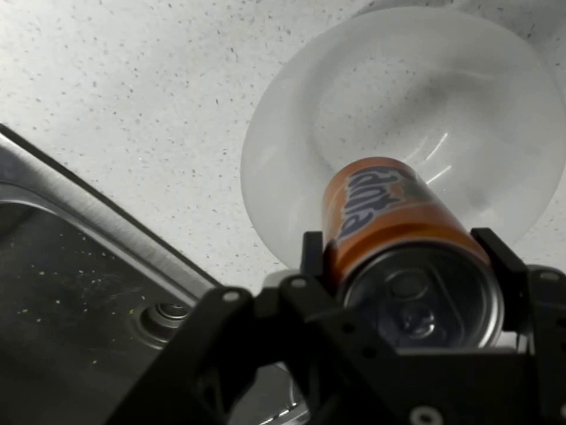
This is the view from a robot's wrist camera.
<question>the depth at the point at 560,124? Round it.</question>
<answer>32 cm</answer>
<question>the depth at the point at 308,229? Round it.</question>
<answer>32 cm</answer>
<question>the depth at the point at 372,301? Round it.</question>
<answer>13 cm</answer>
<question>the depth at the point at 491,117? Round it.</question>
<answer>33 cm</answer>
